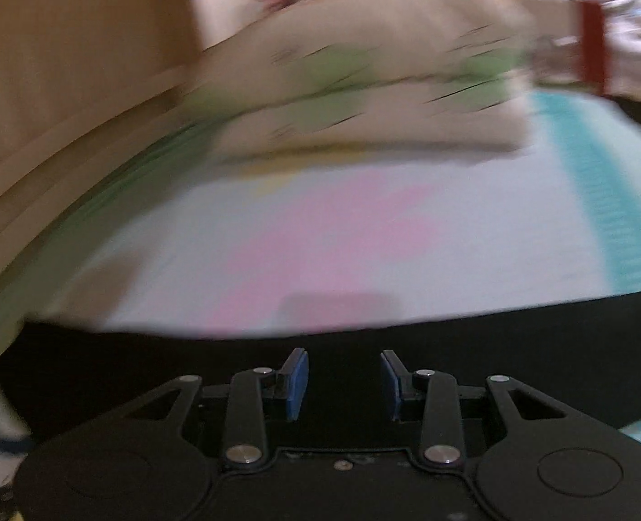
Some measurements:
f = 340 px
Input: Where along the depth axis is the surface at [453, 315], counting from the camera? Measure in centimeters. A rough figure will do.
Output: 25 cm
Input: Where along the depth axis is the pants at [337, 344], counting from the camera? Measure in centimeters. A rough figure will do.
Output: 26 cm
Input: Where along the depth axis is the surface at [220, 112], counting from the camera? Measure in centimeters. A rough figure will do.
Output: 58 cm
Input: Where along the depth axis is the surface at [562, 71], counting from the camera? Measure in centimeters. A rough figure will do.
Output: 81 cm
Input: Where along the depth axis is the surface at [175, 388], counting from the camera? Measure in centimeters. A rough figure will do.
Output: 8 cm
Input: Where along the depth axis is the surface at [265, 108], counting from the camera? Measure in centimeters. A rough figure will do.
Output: 57 cm
